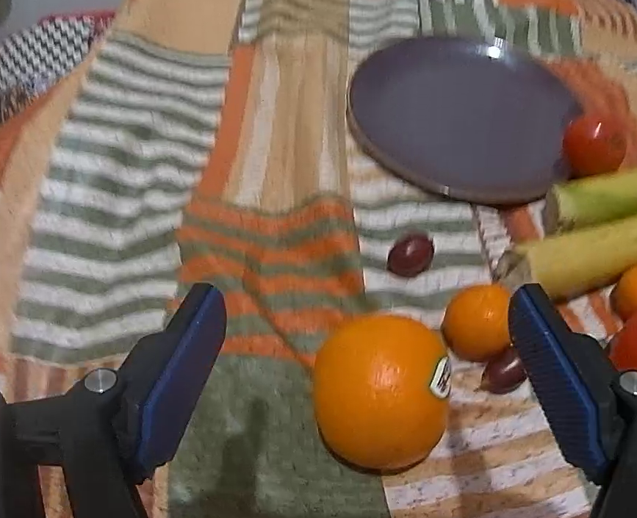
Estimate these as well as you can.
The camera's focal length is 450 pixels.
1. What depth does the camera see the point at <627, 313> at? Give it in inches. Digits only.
8.0
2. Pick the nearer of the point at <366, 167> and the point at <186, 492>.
point at <186, 492>
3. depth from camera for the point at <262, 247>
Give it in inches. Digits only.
10.6
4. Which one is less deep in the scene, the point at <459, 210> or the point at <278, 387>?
point at <278, 387>
